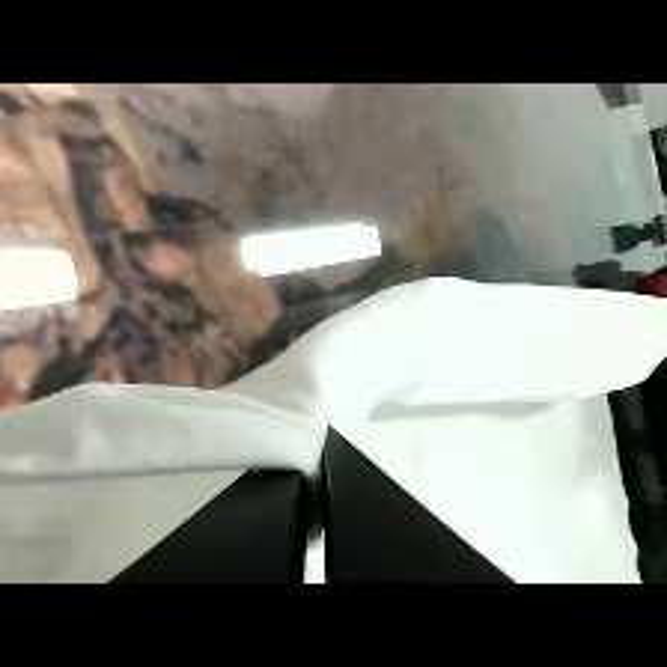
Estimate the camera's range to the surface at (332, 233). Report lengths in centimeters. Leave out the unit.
47.4
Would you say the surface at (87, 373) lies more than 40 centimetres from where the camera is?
no
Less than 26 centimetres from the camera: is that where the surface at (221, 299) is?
no
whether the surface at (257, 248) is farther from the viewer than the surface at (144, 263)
yes
